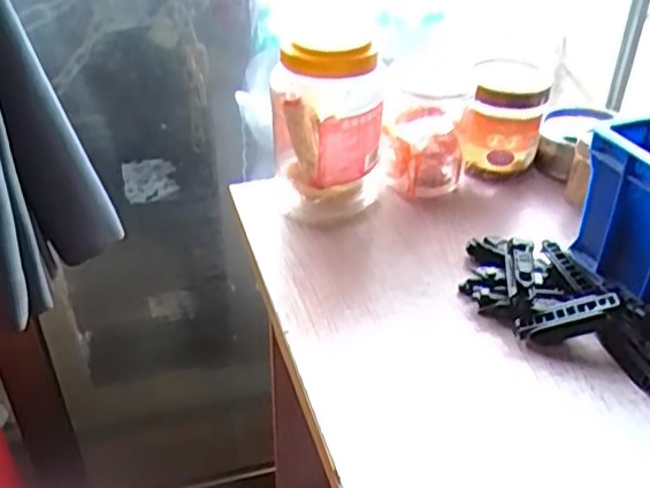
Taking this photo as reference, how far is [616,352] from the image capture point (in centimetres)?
48.5

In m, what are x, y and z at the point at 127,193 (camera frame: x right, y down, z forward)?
(-0.383, -0.097, 1.333)

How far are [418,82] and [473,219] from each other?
0.48m

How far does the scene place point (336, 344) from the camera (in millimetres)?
538

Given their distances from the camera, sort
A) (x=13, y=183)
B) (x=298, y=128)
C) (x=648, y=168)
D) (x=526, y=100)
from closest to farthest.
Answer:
1. (x=648, y=168)
2. (x=298, y=128)
3. (x=526, y=100)
4. (x=13, y=183)

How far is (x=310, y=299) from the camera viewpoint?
0.57 meters

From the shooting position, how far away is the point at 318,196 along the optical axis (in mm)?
634

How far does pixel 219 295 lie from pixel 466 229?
0.68m

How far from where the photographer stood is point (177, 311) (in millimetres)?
1381

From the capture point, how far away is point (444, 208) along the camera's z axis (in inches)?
26.49

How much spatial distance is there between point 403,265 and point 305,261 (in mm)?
85

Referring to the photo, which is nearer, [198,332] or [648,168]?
[648,168]

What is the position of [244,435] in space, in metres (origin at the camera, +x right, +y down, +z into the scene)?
(-0.150, 0.357, 1.283)

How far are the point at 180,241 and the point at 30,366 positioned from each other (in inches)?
17.64

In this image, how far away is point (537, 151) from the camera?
70.1cm

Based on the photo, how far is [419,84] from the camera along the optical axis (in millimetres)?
1083

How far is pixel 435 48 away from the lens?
41.83 inches

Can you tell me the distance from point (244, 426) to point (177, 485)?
171mm

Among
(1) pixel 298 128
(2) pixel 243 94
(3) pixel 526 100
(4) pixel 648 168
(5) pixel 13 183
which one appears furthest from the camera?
(2) pixel 243 94

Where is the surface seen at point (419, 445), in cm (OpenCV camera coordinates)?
(6.9, 14.9, 50.6)

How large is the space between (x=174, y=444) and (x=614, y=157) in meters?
1.11

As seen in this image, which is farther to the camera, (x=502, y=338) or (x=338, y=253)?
(x=338, y=253)

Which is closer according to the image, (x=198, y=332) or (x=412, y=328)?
(x=412, y=328)
